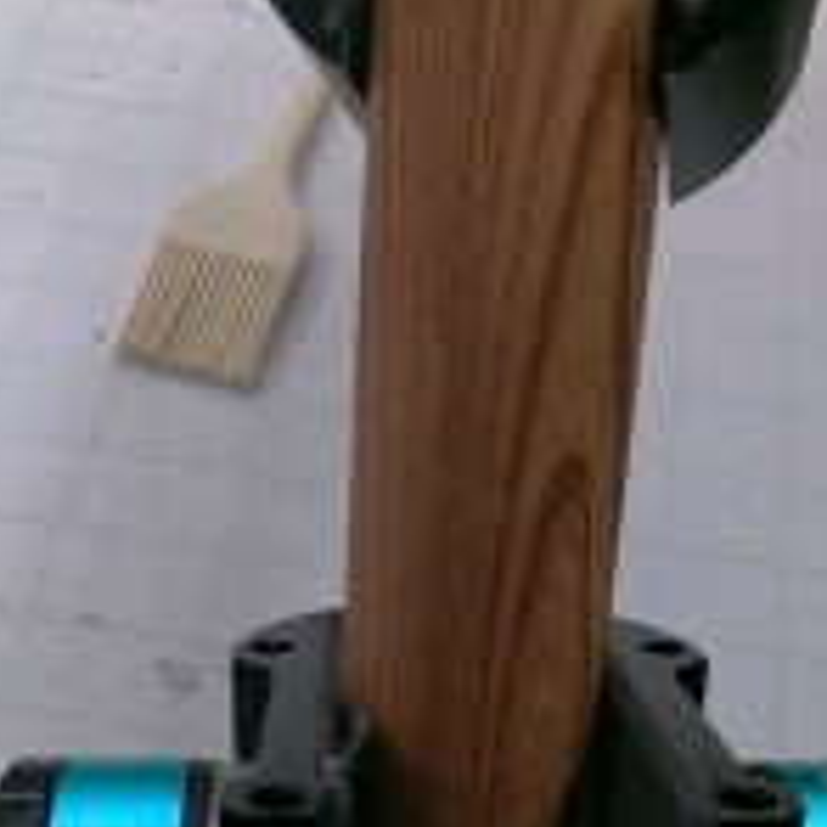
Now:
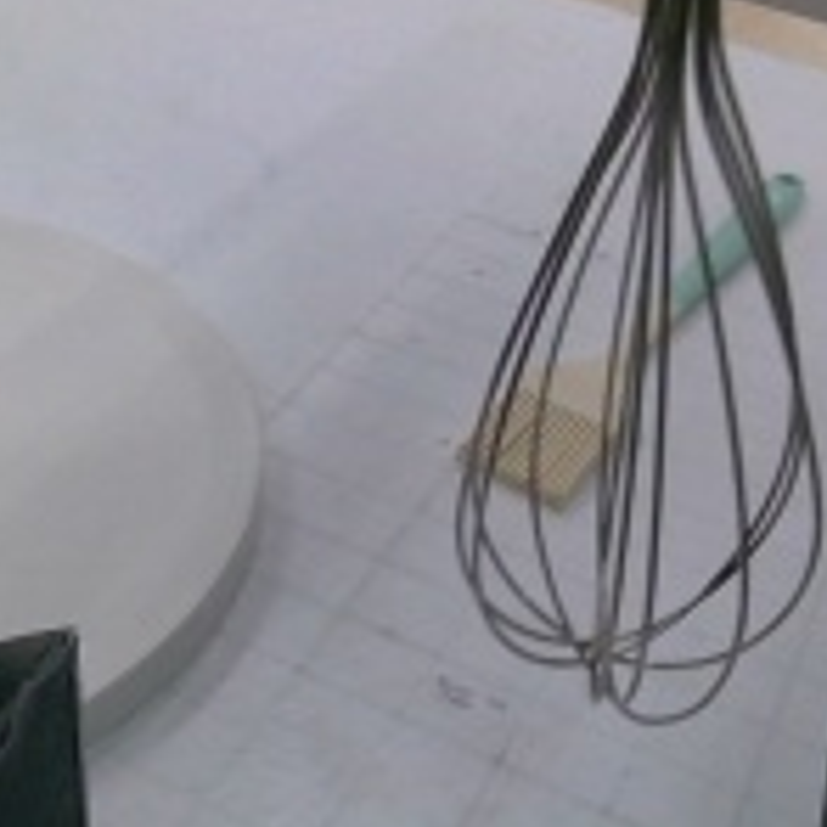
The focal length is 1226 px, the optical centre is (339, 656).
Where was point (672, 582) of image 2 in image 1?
hidden
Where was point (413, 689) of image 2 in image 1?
[133, 685]
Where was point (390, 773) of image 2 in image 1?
hidden
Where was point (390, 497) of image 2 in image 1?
[52, 434]
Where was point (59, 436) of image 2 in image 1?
out of view
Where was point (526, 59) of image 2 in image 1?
out of view
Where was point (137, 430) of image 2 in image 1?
out of view
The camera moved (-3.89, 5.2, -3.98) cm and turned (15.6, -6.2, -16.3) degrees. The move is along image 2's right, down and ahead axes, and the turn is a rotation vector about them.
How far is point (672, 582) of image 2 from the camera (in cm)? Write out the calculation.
Same point in image 1: hidden, so can't triangulate
Depth ~ 29.1 cm
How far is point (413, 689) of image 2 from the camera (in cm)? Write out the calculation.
Same point in image 1: (133, 685)
Lens distortion: small
Corrected for the turn = (133, 685) rotated by (-15.6, 6.2, 16.3) degrees = (213, 980)
Disparity in y = 980 - 689 = 291 px
Pixels from centre = 980 - 656 = 324 px
Depth = (focal length * move down - pixels from centre * move ahead) / disparity = (1226 * 5.2 - 324 * (-3.98)) / 291 = (6375.2 - (-1289.52)) / 291 = 7664.72 / 291 = 26.3 cm
